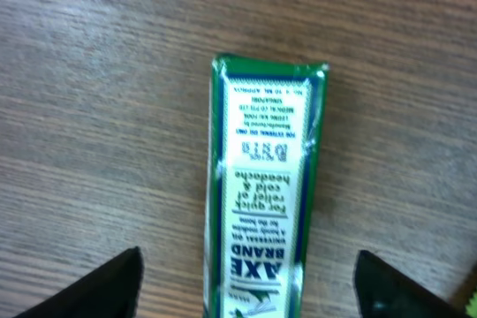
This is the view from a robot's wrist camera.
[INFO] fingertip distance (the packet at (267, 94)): 5.5 cm.
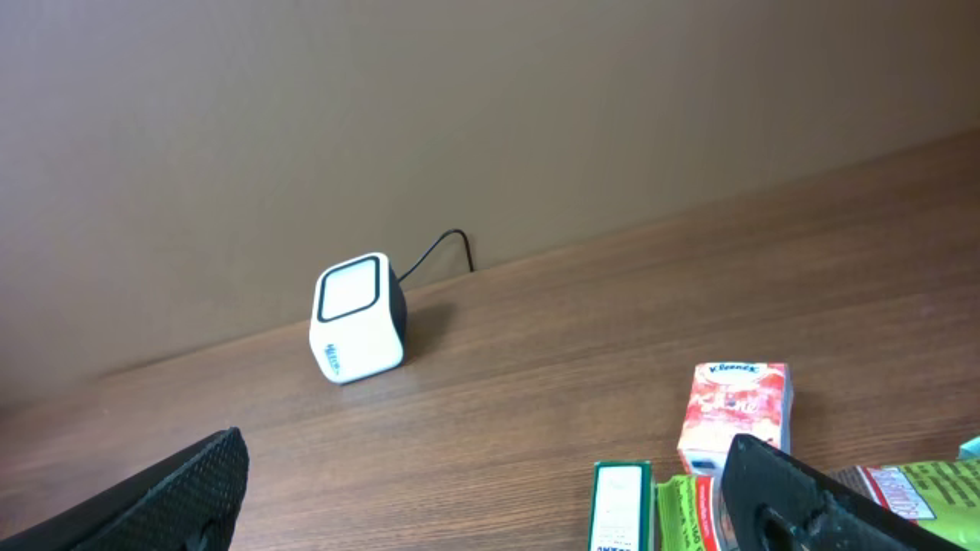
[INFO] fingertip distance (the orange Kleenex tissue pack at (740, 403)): 23.7 cm.
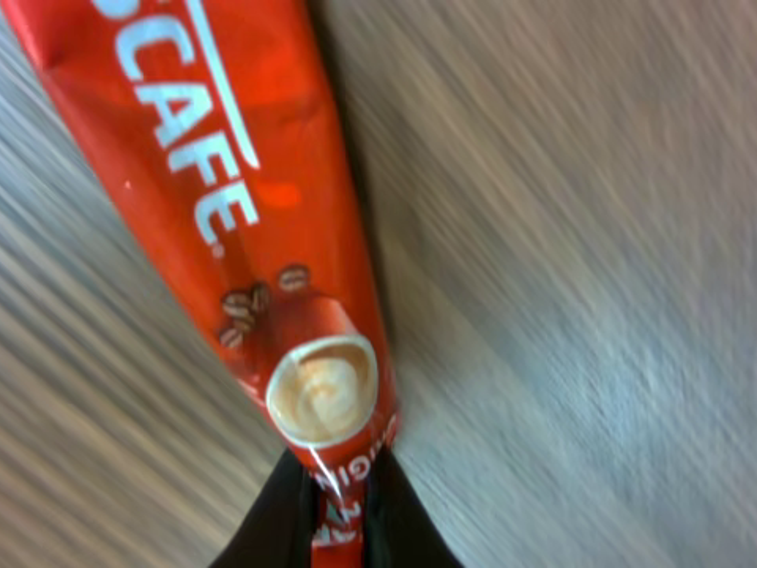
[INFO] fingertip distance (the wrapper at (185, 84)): 7.0 cm.
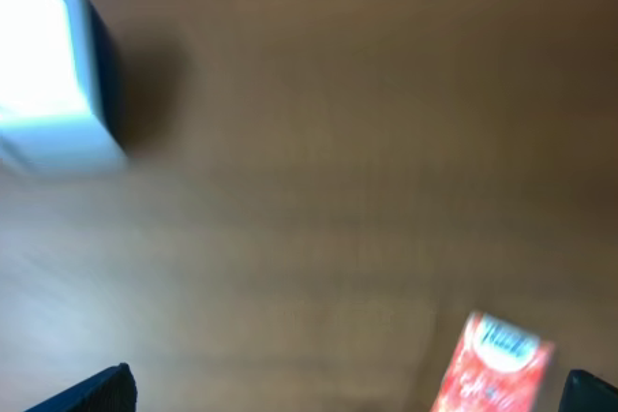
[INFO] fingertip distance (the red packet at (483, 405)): 19.5 cm.
